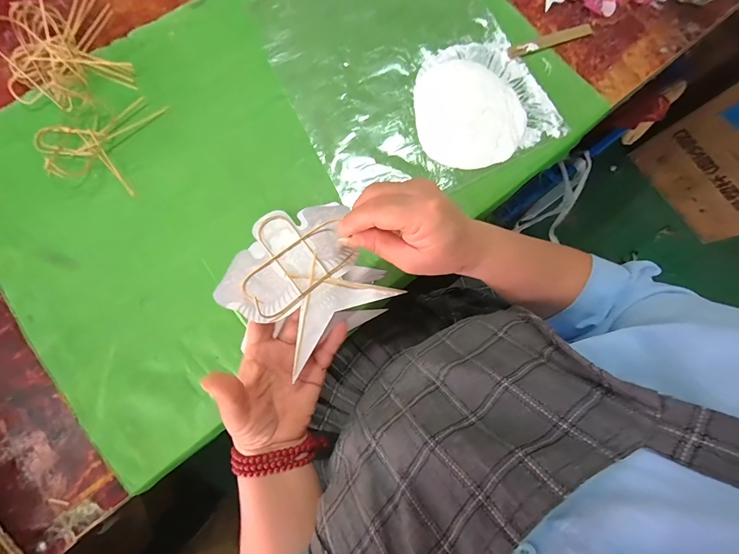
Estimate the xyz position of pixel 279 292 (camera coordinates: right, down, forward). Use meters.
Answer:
(-0.075, 0.013, 0.291)

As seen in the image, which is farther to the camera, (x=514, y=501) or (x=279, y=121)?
(x=279, y=121)

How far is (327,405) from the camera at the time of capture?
1.356ft

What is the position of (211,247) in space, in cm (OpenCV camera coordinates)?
(-17.9, -3.4, 39.5)

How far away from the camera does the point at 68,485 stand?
34.8 cm

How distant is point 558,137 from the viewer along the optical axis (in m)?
0.430

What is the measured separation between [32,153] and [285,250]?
0.354 m

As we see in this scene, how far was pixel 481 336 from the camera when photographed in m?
0.289

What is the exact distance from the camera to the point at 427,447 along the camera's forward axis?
0.761 ft

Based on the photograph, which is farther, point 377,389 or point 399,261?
point 377,389

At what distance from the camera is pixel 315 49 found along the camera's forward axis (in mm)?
440

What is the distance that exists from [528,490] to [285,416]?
0.653 feet

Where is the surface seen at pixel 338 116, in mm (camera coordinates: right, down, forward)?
(-37, -195, 424)

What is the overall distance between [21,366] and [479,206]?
1.733 ft

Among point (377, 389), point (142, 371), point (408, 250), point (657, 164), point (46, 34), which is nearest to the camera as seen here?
point (408, 250)

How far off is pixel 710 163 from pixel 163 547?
1.699 meters

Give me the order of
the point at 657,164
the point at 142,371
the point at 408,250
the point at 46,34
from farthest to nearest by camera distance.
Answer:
1. the point at 657,164
2. the point at 46,34
3. the point at 142,371
4. the point at 408,250

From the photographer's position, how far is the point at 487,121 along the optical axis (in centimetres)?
42.2

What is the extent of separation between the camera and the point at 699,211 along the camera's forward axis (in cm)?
113.5

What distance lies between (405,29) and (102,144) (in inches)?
15.51

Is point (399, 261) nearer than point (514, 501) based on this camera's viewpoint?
No

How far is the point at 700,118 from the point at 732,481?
124.6cm

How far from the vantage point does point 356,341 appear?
439 mm
